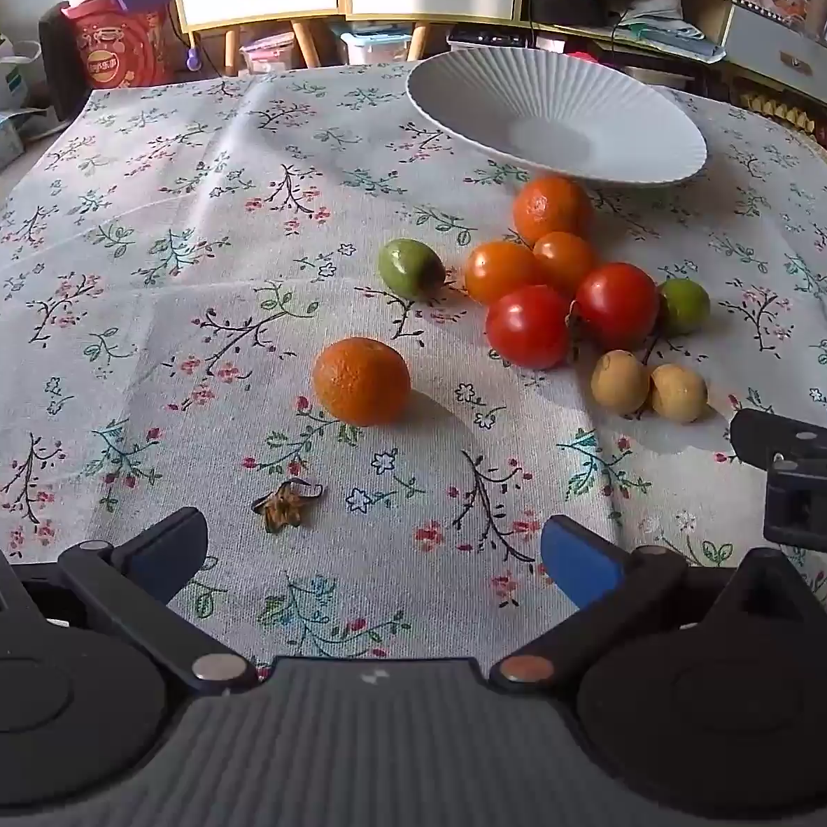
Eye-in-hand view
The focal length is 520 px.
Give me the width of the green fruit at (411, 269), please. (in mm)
27 mm
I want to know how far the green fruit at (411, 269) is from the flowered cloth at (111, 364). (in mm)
148 mm
